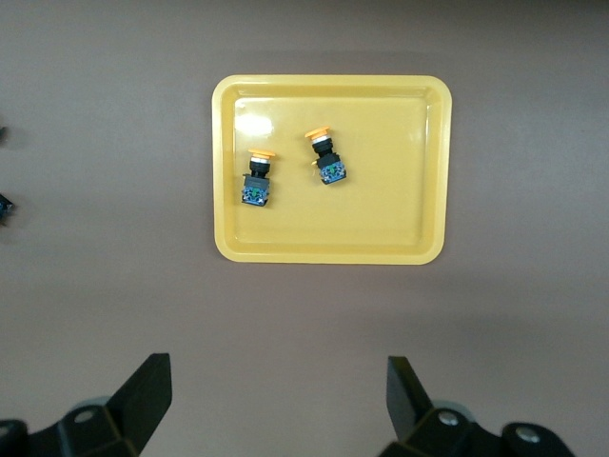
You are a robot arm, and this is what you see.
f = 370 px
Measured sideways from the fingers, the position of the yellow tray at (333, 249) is 5.5 centimeters right.
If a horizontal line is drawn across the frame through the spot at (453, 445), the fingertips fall above it.
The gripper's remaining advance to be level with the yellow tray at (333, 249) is 39.7 centimeters.
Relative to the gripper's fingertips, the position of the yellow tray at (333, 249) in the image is higher.
